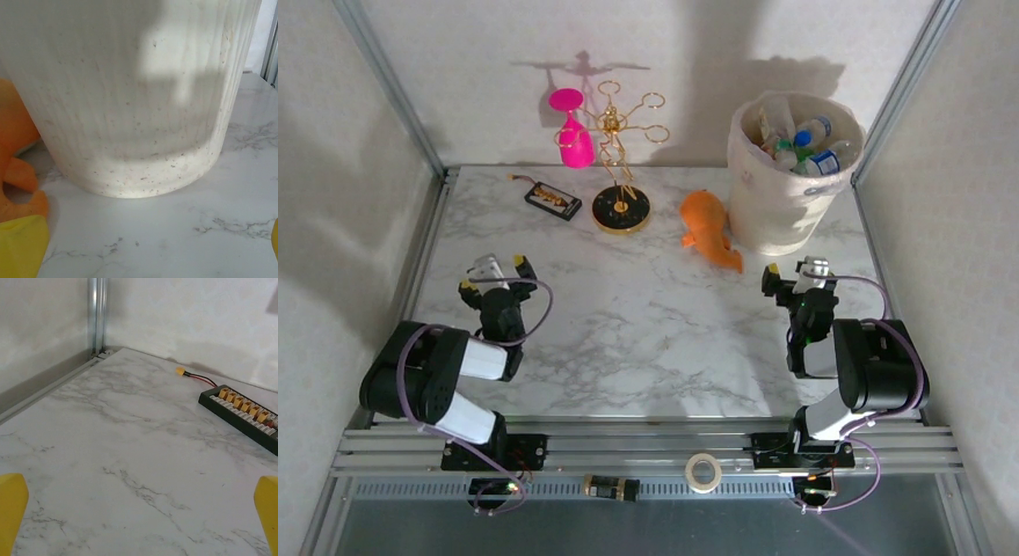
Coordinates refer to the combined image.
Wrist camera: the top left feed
(1) Sideways and up-down adjustment to point the claw at the bin located at (130, 87)?
1. left 1.9 centimetres, down 4.3 centimetres
2. left 1.9 centimetres, up 4.3 centimetres
Solution: 2
(2) Is the gripper going to be short of the bin located at (130, 87) even after moving 10 centimetres in the direction it points?
1. Yes
2. No
Solution: 2
